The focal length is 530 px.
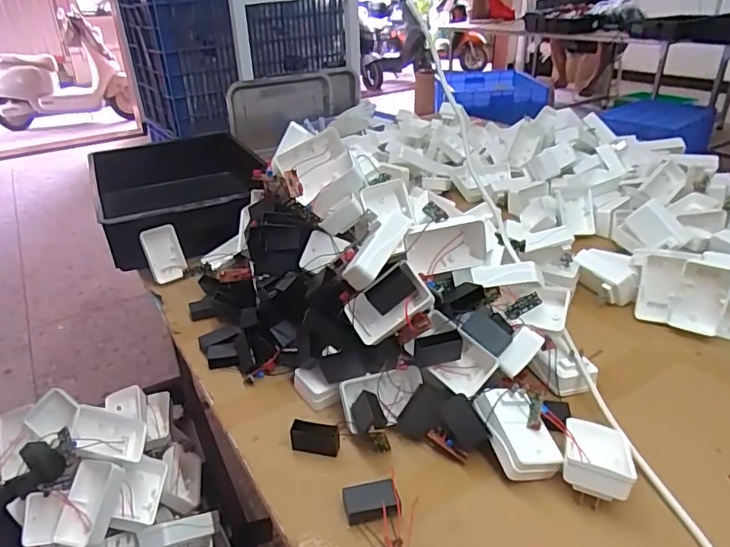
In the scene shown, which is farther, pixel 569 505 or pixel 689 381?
pixel 689 381

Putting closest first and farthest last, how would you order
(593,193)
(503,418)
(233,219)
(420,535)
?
(420,535)
(503,418)
(233,219)
(593,193)

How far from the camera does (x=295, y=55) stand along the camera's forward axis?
5.560 ft

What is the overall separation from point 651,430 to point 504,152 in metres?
0.76

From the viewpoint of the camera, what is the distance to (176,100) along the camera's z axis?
1484 mm

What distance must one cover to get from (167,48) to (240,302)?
1.05m

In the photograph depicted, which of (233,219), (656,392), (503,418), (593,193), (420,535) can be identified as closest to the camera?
(420,535)

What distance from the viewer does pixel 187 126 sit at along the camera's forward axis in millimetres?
1545

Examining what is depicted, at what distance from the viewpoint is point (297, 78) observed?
1.44 meters

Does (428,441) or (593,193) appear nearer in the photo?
(428,441)

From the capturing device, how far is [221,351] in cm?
67.5

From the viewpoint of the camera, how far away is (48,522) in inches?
22.83

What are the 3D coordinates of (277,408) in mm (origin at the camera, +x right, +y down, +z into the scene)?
(-102, 156, 602)

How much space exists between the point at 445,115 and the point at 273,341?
825 millimetres

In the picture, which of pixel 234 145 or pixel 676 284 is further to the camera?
pixel 234 145

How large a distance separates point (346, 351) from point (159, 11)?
1.23 m

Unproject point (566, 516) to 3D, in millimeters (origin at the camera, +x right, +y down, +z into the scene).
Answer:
(179, 217, 484)

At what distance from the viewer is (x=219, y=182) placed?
4.310 feet

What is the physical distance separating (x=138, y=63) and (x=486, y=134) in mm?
1174

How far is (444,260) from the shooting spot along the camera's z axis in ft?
1.99

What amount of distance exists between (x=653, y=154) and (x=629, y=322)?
1.768 feet

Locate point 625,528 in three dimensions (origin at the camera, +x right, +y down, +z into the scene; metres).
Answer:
(0.225, 0.221, 0.474)

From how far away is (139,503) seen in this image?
63.3 centimetres
